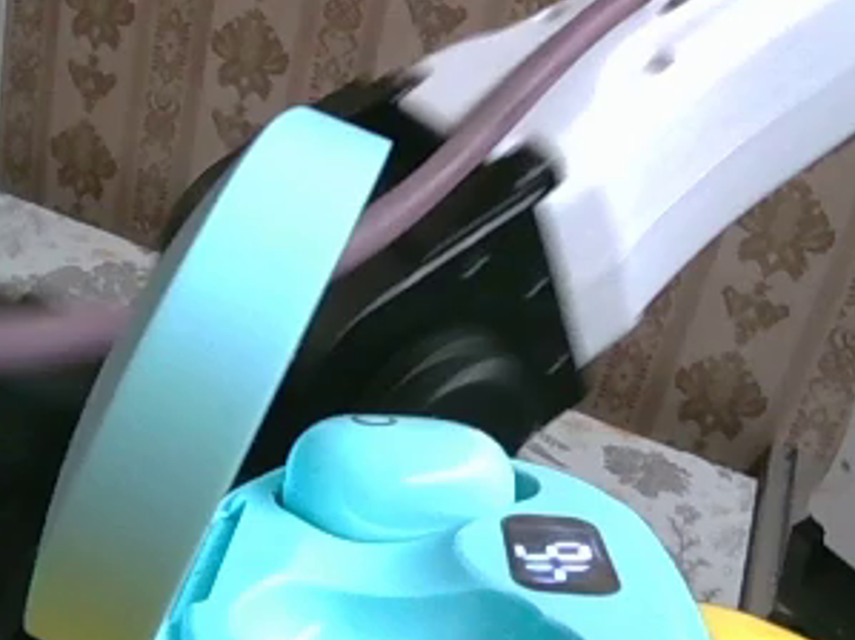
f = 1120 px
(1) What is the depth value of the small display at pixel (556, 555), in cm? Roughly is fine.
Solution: Around 9 cm.
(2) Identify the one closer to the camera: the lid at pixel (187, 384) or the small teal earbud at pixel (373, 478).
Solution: The lid.
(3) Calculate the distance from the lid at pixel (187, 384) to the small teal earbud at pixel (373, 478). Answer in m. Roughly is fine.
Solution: Around 0.03 m.
